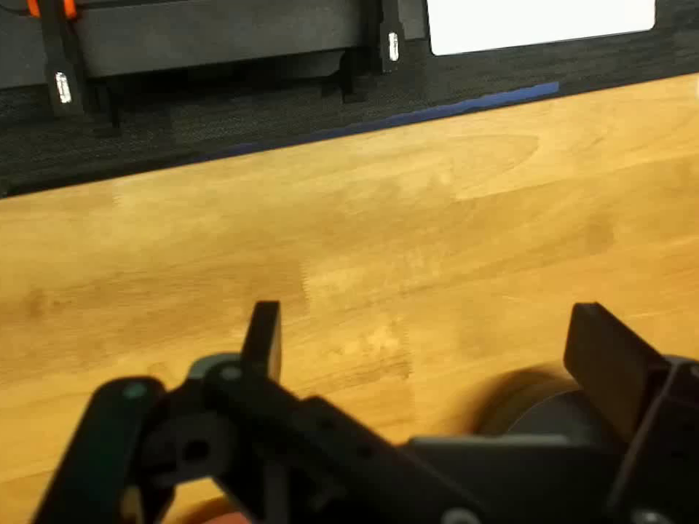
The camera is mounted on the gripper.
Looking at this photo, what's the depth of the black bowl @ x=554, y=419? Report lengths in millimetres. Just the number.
514
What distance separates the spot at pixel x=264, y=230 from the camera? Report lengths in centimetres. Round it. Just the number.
44
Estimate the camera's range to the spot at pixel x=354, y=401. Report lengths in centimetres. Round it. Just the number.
49
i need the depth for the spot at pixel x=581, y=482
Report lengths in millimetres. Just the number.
88
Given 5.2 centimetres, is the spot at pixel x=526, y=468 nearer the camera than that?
no
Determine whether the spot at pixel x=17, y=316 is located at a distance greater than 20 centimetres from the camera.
yes
